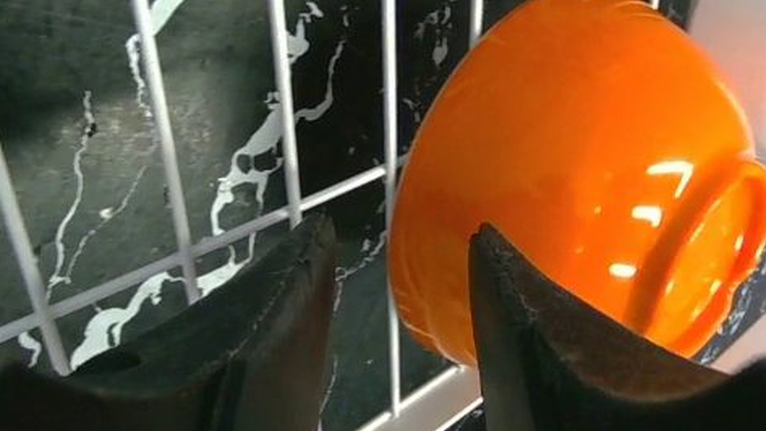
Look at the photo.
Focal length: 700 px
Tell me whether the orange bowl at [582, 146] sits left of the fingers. no
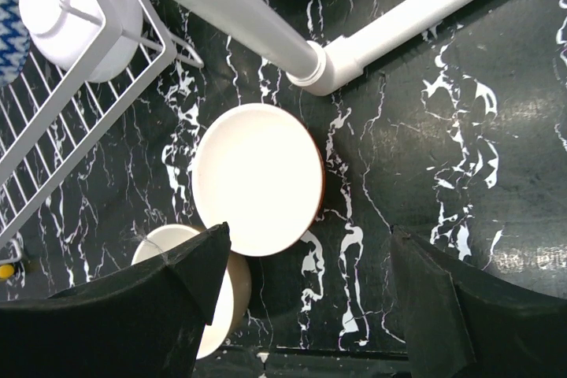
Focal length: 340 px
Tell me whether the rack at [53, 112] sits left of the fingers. yes
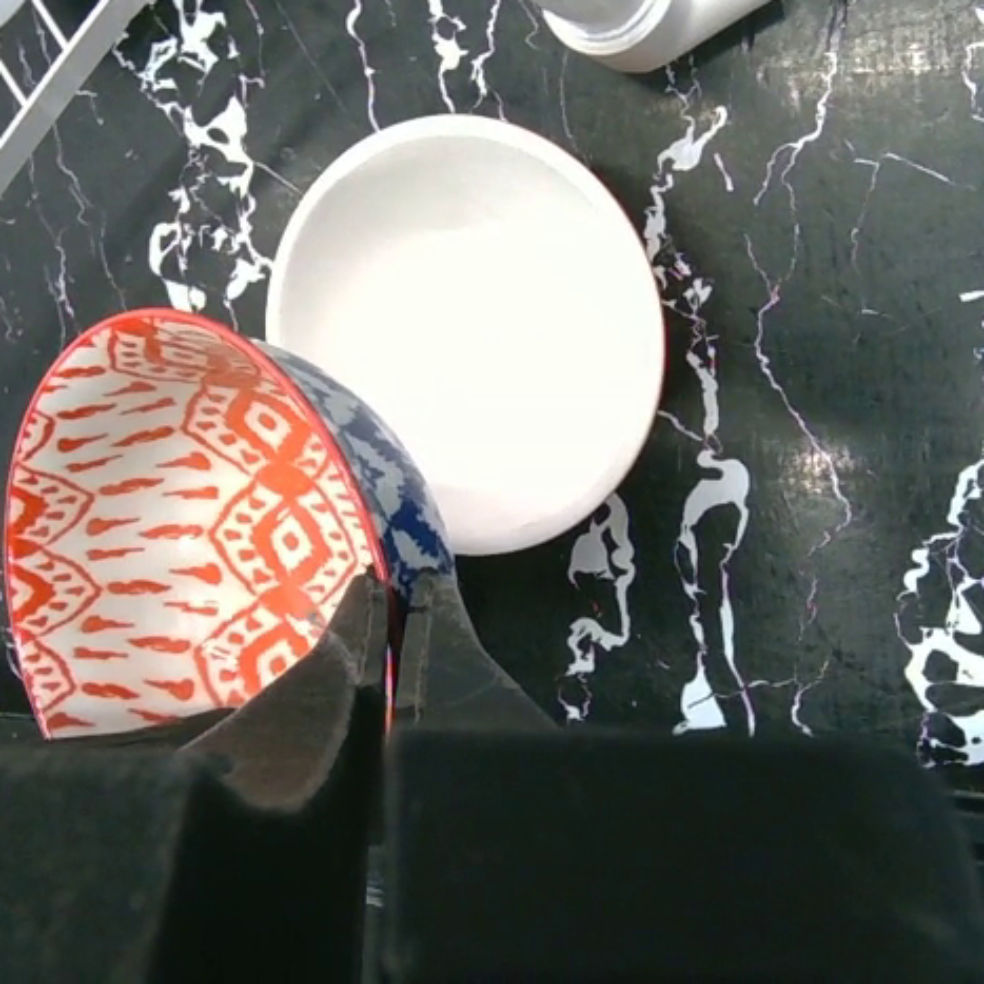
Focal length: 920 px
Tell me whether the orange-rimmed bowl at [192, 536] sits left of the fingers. yes
